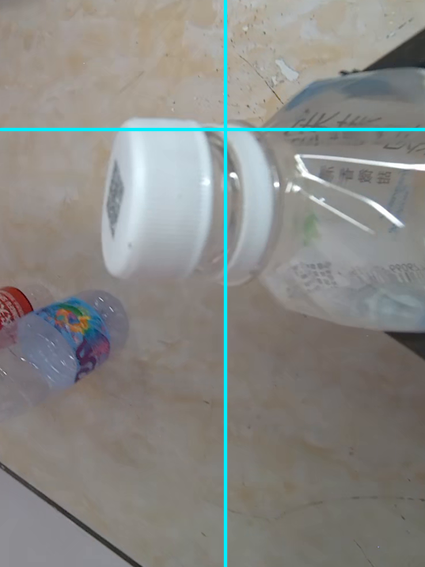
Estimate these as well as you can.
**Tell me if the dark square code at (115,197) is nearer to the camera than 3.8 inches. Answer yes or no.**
Yes.

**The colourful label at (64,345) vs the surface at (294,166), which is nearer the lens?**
That would be the surface at (294,166).

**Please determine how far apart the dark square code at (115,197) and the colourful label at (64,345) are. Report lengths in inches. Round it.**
Looks like 12 inches.

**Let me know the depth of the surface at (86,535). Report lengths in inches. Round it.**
It's 24 inches away.

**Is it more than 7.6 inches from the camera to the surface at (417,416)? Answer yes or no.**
Yes.

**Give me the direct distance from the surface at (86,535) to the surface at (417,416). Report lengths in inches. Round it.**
Somewhere around 19 inches.

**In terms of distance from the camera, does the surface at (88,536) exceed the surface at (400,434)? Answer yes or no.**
Yes.

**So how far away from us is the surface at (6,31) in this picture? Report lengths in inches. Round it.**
15 inches or so.

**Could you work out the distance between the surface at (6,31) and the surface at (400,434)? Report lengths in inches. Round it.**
~21 inches

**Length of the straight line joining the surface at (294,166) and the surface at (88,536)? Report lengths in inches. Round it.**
It comes to 26 inches.

